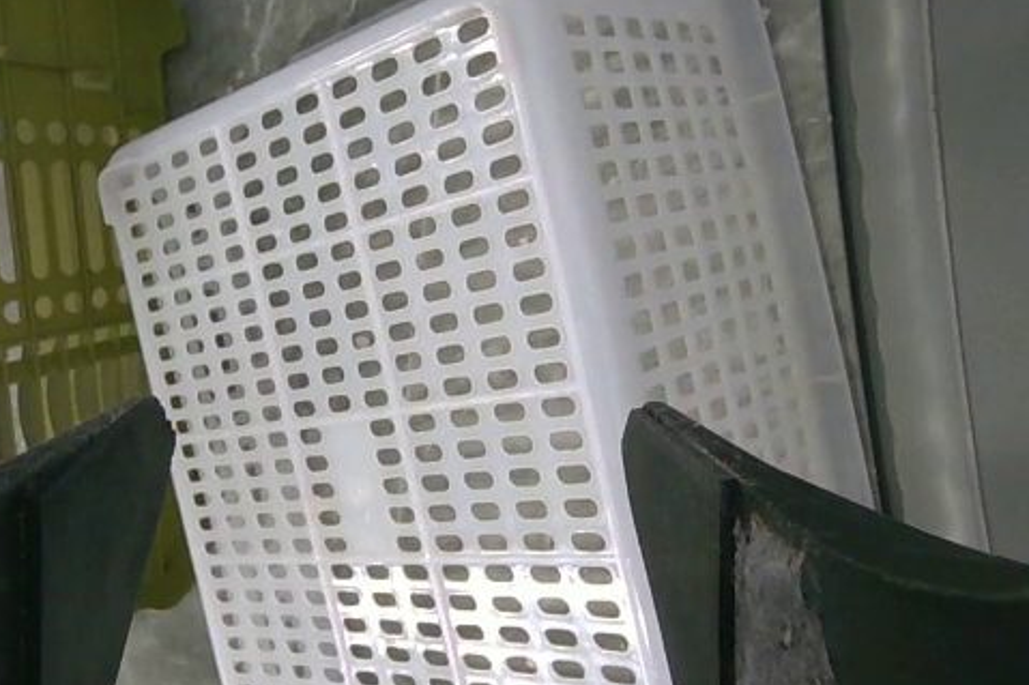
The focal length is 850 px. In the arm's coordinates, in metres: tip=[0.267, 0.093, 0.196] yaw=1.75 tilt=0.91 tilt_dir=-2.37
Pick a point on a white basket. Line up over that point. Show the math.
White basket: at (505, 220)
Going straight down, the gripper lands at: (610, 332)
Gap right in the image: about -0.029 m
Gap up in the image: about 0.029 m
Image right, in the arm's axes = (cos(yaw), sin(yaw)) = (cos(1.75), sin(1.75)) = (-0.178, 0.984)
Image up, in the arm's axes = (-sin(yaw), cos(yaw)) = (-0.984, -0.178)
Move = gap right * image right + gap up * image up = -0.029 * (-0.178, 0.984) + 0.029 * (-0.984, -0.178) = (-0.023, -0.034) m
Target = tip + move = (0.267, 0.093) + (-0.023, -0.034) = (0.244, 0.059) m
Distance to move = sqrt((-0.023)^2 + (-0.034)^2) = 0.041 m
Lined up before moving (within 0.02 m)? 0.041 >= 0.02, so no
